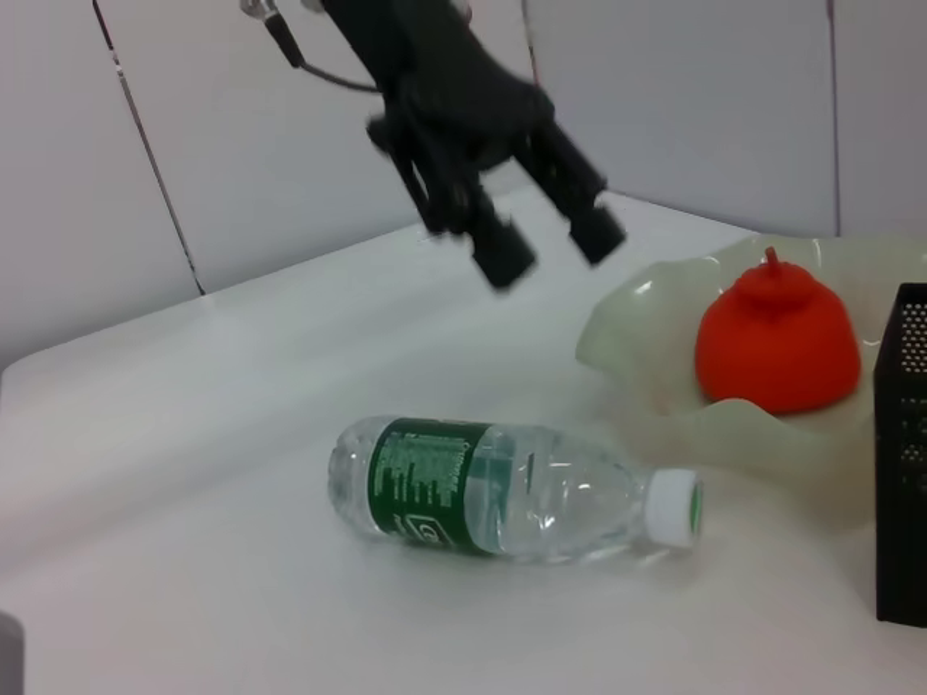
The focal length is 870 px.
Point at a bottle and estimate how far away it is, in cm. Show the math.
Position in the image: (516, 491)
Edge pixels: (329, 480), (700, 502)
Apparent size = √((700 - 329)² + (502 - 480)²) = 372 px
Real size ≈ 18.0 cm
Distance = focal length × real size / apparent size = 870 × 18.0 / 372 = 42.1 cm
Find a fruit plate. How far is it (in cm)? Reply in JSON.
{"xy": [642, 329], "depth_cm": 52.9}
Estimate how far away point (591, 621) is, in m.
0.375
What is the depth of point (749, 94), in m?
0.685
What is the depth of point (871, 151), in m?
0.604
